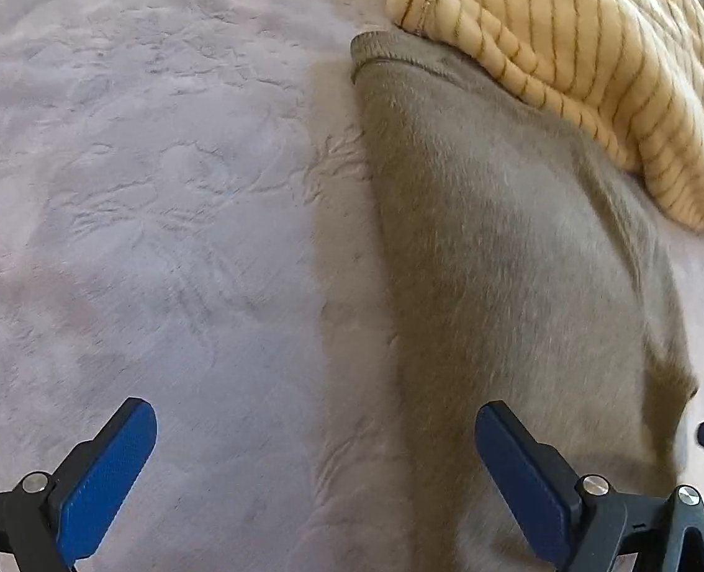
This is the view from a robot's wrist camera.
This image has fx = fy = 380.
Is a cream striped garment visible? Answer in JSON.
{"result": true}
